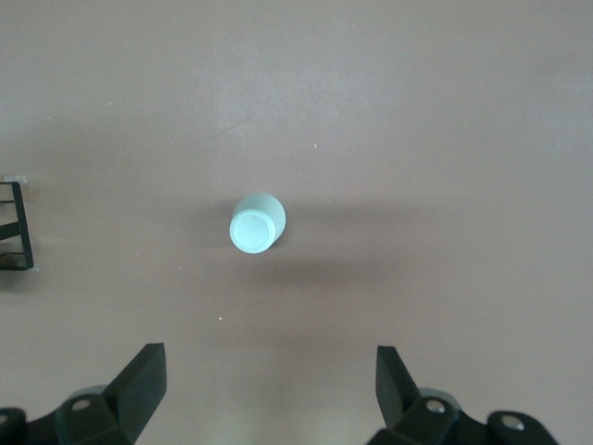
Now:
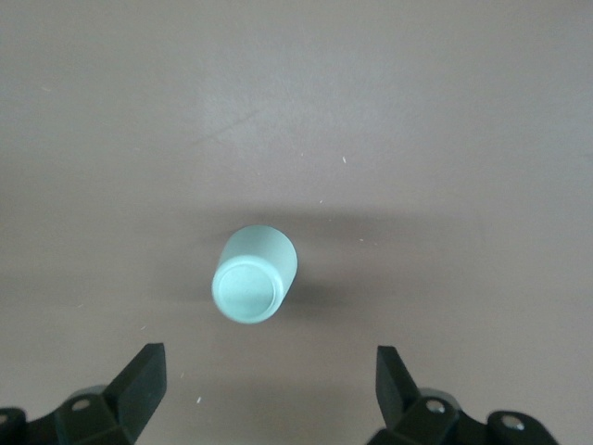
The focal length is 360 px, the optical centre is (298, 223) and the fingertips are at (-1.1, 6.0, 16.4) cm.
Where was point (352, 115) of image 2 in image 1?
[344, 114]
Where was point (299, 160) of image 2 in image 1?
[299, 153]
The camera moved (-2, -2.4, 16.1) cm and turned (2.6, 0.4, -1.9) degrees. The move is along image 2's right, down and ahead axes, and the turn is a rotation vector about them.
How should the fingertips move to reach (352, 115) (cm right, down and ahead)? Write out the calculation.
Match in image 1: (344, 114)
Lens distortion: small
Corrected for the turn = (344, 114) rotated by (-2.6, -0.4, 1.9) degrees = (344, 133)
Shift in y = 133 − 115 = 18 px
Pixels from centre = 133 − 223 = -90 px
Depth = (focal length × move down − pixels from centre × move ahead) / shift = (360 × (-2.4) − (-90) × 16.1) / 18 = (-864 − (-1449)) / 18 = 585 / 18 = 32.5 cm
Right of the camera = (x − centre x) × depth / focal length = (352 − 298) × 32.5 / 360 = 4.9 cm
Down from the camera = (y − centre y) × depth / focal length = (115 − 223) × 32.5 / 360 = -9.8 cm
Offset = (right, down, depth) − fingertips = (4.9, -9.8, 32.5) − (-1.1, 6.0, 16.4) = (6.0, -15.8, 16.1) cm
Between the fingers? no
